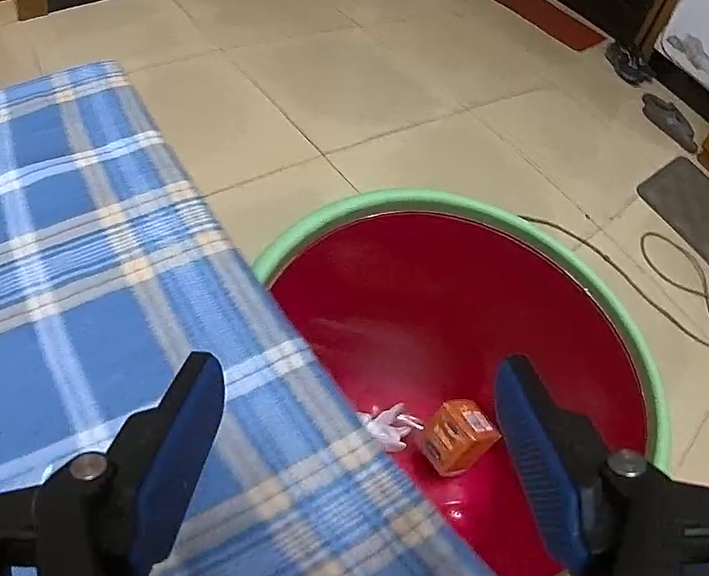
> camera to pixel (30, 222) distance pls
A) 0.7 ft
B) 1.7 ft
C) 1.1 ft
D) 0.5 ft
A
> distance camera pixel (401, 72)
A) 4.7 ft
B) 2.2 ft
A
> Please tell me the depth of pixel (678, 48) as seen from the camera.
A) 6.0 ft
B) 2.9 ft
A
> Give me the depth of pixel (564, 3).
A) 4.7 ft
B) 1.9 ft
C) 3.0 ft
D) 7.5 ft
D
